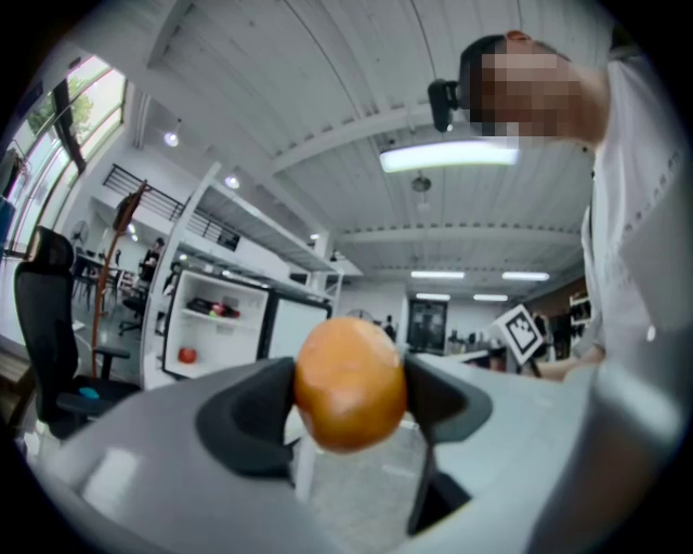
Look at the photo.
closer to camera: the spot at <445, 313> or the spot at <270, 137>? The spot at <270, 137>, I think.
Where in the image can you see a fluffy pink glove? There isn't a fluffy pink glove in this view.
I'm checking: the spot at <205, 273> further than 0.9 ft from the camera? Yes.
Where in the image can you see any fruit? <349, 382>
